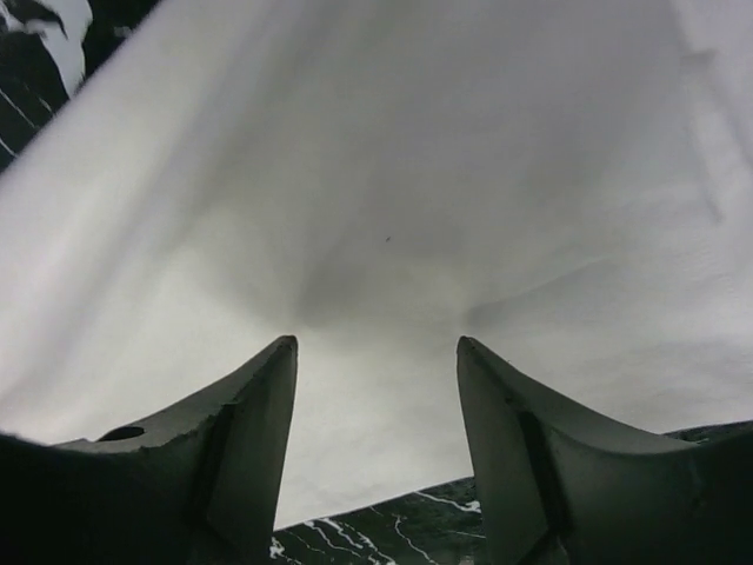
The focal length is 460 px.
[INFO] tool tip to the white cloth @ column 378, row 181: 0.053m
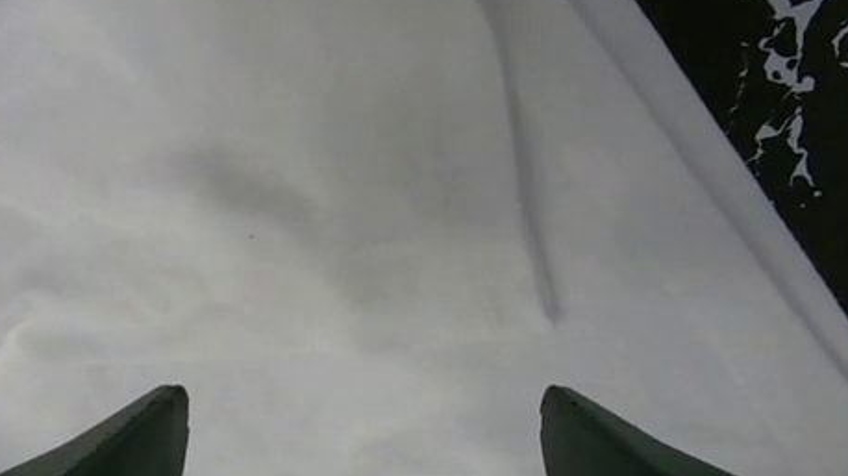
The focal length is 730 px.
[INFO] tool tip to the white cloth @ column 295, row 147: 0.069m
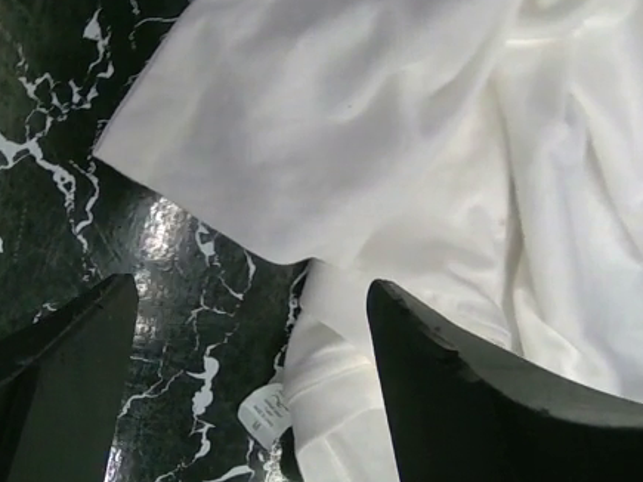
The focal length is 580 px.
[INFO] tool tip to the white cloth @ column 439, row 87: 0.104m
